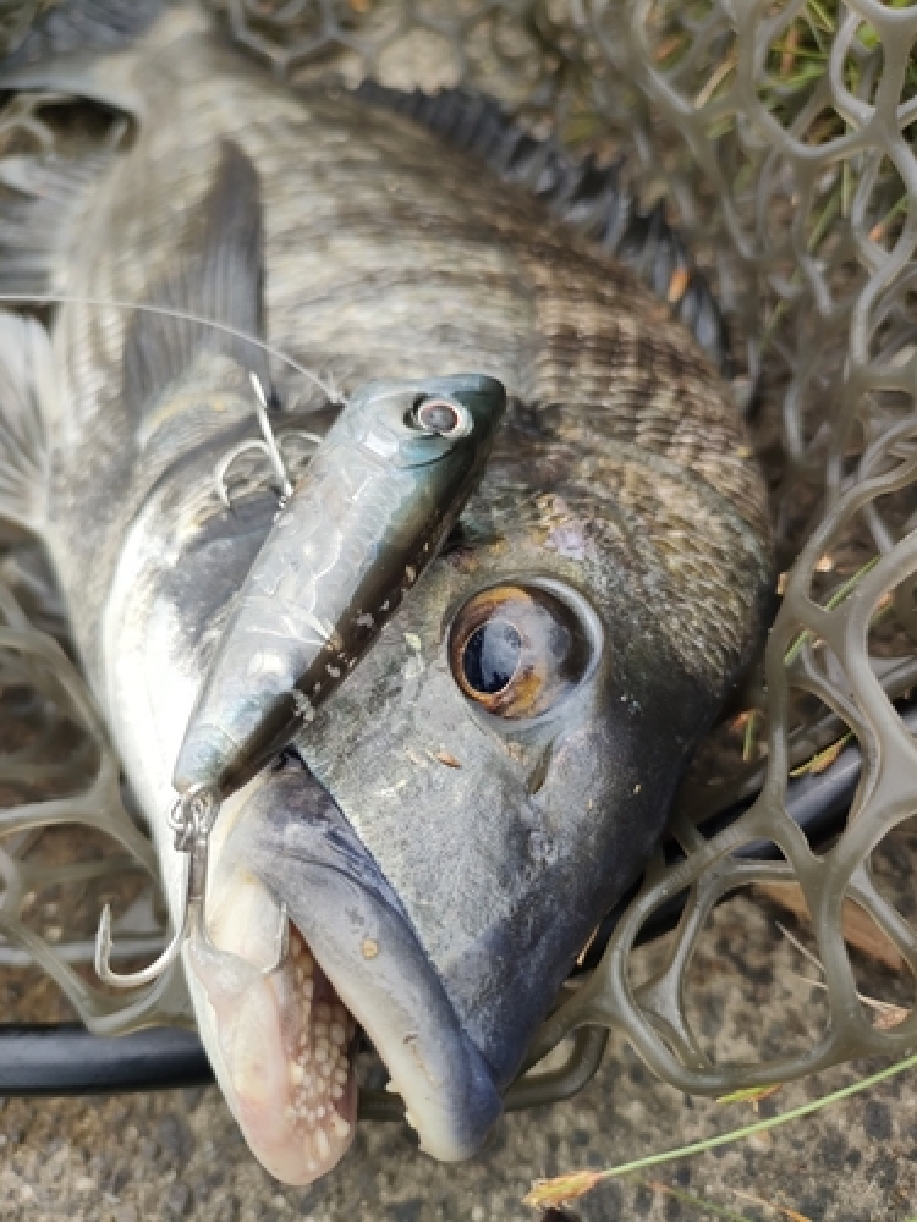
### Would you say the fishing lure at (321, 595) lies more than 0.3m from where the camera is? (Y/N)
N.

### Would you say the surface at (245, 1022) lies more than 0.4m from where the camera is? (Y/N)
N.

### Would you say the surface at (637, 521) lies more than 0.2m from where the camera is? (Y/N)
Y.

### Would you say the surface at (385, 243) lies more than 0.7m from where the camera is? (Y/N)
N.

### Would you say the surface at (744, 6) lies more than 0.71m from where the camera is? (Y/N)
N.

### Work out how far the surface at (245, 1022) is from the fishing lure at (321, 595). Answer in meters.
Best guess: 0.06m.

